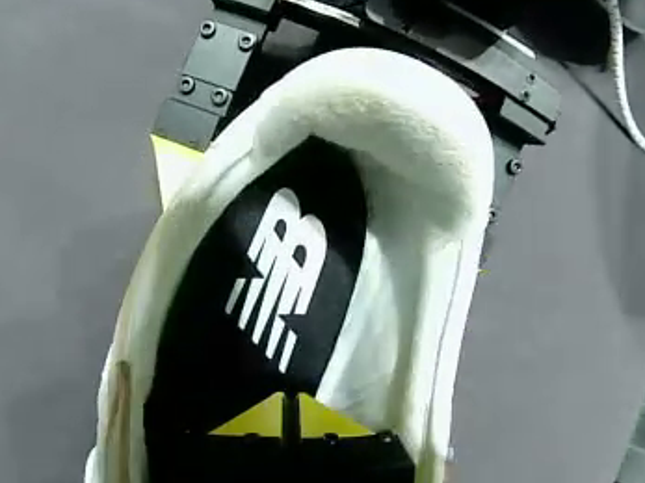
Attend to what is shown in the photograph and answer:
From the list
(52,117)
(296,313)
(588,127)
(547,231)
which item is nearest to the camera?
(296,313)

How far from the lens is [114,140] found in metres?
0.160

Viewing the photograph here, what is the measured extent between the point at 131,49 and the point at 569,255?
280 millimetres

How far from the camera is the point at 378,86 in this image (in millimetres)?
64

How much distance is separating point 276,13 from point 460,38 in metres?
0.061

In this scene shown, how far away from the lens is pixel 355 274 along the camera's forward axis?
0.461 feet

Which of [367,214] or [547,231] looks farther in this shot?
[547,231]

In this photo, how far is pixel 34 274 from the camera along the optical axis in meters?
0.145

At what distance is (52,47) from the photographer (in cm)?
15.5

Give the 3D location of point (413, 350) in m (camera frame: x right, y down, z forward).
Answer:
(0.025, 0.029, 0.101)

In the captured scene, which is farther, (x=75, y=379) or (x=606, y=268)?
(x=606, y=268)

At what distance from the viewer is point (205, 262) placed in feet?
0.385

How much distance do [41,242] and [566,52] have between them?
0.364m

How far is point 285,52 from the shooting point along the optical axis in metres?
0.184

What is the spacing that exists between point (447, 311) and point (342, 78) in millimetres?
62

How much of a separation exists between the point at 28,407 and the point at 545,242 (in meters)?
0.296

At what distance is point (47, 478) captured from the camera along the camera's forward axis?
13.3 centimetres

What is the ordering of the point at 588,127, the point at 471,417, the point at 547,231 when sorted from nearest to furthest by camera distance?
the point at 471,417 → the point at 547,231 → the point at 588,127

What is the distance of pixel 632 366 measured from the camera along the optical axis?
0.229m

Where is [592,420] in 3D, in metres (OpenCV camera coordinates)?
(0.197, 0.127, 0.213)

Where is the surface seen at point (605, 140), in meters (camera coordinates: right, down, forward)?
(0.218, -0.079, 0.239)

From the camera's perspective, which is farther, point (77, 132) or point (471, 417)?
point (471, 417)

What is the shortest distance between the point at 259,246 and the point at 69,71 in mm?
143
